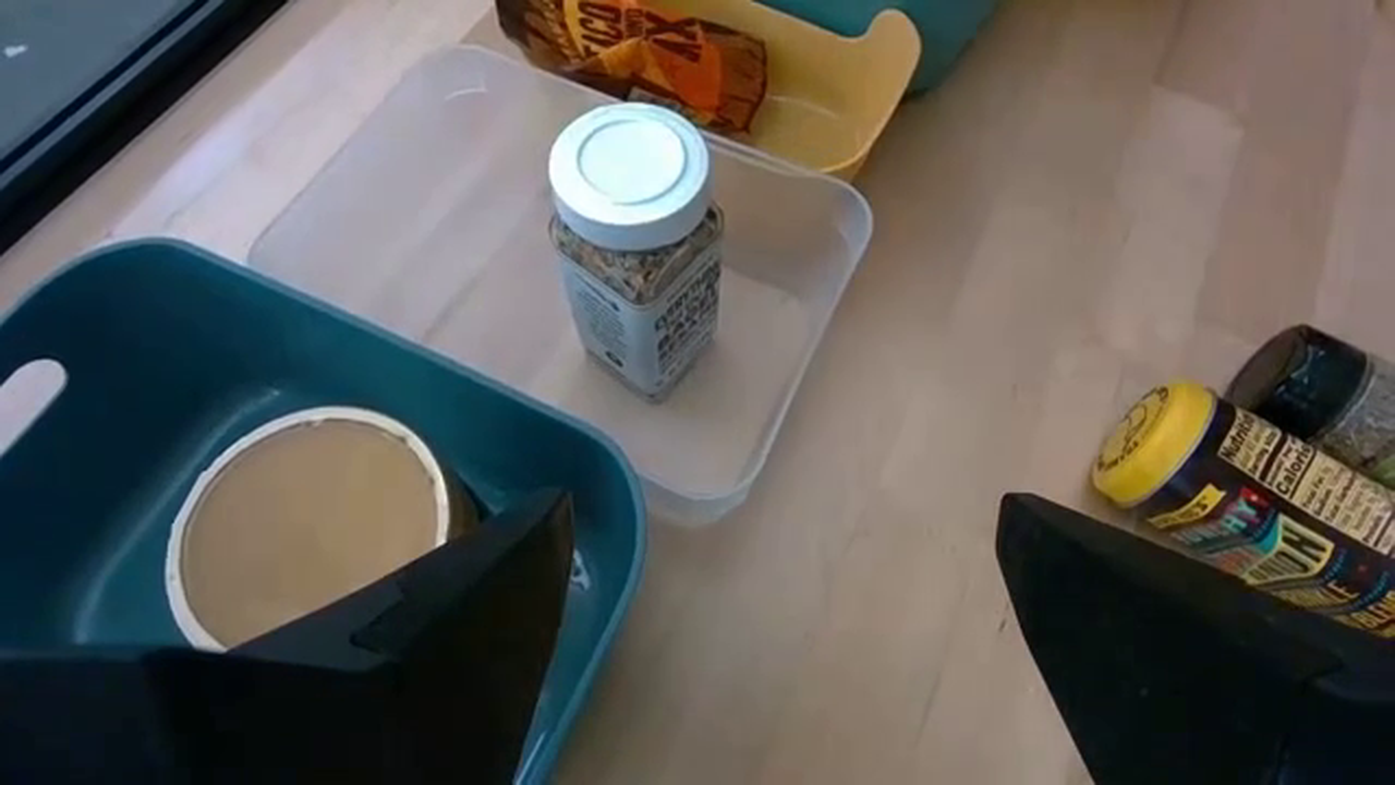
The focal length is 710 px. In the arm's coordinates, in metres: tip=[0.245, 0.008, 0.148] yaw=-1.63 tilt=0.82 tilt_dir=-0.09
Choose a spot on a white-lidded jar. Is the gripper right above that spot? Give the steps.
White-lidded jar: pixel (635, 251)
Going straight down, the gripper lands at: (719, 654)
Gap right in the picture ≈ -0.029 m
Gap up in the picture ≈ 0.097 m
Picture right, in the arm's axes = (cos(yaw), sin(yaw)) = (cos(-1.63), sin(-1.63)) = (-0.059, -0.998)
Picture up, in the arm's axes = (-sin(yaw), cos(yaw)) = (0.998, -0.059)
Move = gap right × picture right + gap up × picture up = -0.029 × (-0.059, -0.998) + 0.097 × (0.998, -0.059) = (0.099, 0.023) m
New position = tip + move = (0.245, 0.008) + (0.099, 0.023) = (0.344, 0.031) m
Distance to move = √(0.099² + 0.023²) = 0.102 m
Lined up (within 0.02 m)? 0.102 ≥ 0.02, so no
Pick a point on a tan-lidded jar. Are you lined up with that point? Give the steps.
Tan-lidded jar: pixel (308, 548)
Going straight down, the gripper lands at: (719, 654)
Gap right in the picture ≈ -0.096 m
Gap up in the picture ≈ 0.007 m
Picture right, in the arm's axes = (cos(yaw), sin(yaw)) = (cos(-1.63), sin(-1.63)) = (-0.059, -0.998)
Picture up, in the arm's axes = (-sin(yaw), cos(yaw)) = (0.998, -0.059)
Move = gap right × picture right + gap up × picture up = -0.096 × (-0.059, -0.998) + 0.007 × (0.998, -0.059) = (0.013, 0.095) m
New position = tip + move = (0.245, 0.008) + (0.013, 0.095) = (0.258, 0.103) m
Distance to move = √(0.013² + 0.095²) = 0.096 m
Lined up (within 0.02 m)? 0.096 ≥ 0.02, so no
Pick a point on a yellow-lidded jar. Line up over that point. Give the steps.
Yellow-lidded jar: pixel (1221, 467)
Going straight down, the gripper lands at: (719, 654)
Gap right in the picture ≈ 0.163 m
Gap up in the picture ≈ 0.052 m
Picture right, in the arm's axes = (cos(yaw), sin(yaw)) = (cos(-1.63), sin(-1.63)) = (-0.059, -0.998)
Picture up, in the arm's axes = (-sin(yaw), cos(yaw)) = (0.998, -0.059)
Move = gap right × picture right + gap up × picture up = 0.163 × (-0.059, -0.998) + 0.052 × (0.998, -0.059) = (0.042, -0.166) m
New position = tip + move = (0.245, 0.008) + (0.042, -0.166) = (0.287, -0.158) m
Distance to move = √(0.042² + (-0.166)²) = 0.171 m
Lined up before moving (within 0.02 m)? 0.171 ≥ 0.02, so no
